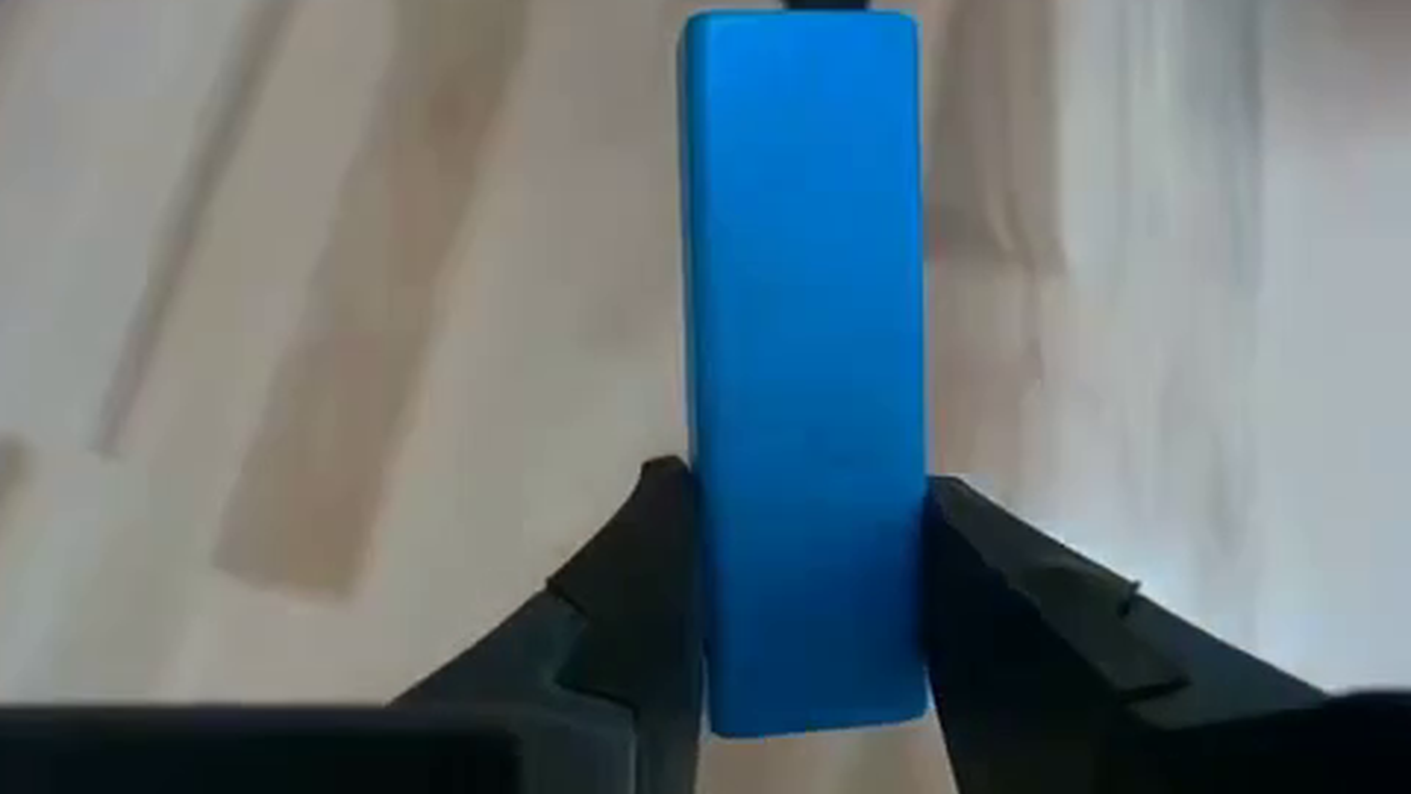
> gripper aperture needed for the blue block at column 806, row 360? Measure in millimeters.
24mm
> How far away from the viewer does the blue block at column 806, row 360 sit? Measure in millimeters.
99mm
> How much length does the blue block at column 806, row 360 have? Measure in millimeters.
74mm
